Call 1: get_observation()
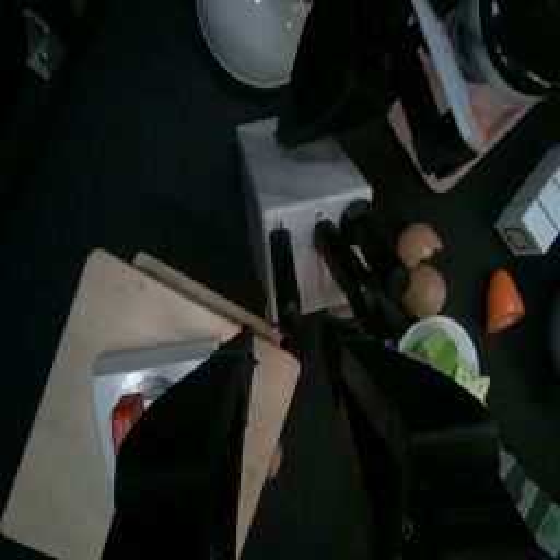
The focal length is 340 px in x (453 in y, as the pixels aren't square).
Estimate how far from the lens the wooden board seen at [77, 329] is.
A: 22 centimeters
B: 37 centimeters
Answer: A
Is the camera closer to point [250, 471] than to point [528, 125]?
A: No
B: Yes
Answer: B
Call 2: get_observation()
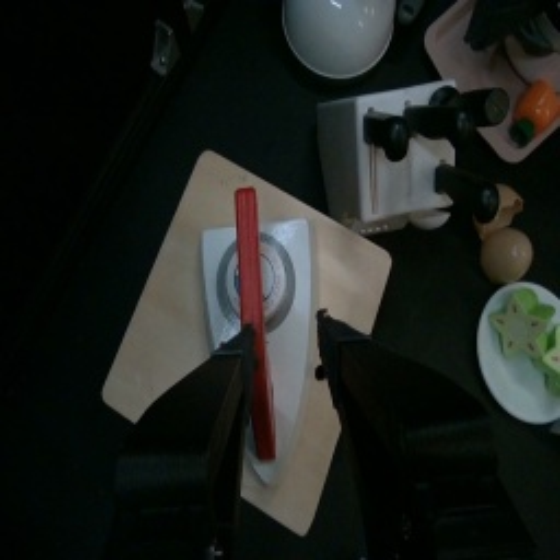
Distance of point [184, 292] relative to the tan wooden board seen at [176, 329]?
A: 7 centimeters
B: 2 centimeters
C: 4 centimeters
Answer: B
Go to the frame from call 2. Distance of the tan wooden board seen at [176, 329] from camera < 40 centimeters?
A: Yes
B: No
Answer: A
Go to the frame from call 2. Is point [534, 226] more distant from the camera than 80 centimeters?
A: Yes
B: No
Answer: B
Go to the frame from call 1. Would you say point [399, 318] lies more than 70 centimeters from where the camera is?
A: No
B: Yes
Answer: A
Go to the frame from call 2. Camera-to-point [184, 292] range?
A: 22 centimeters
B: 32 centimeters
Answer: A
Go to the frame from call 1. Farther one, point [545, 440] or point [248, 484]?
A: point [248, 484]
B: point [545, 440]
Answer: B
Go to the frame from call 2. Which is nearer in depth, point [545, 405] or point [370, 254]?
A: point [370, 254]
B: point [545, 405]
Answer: A
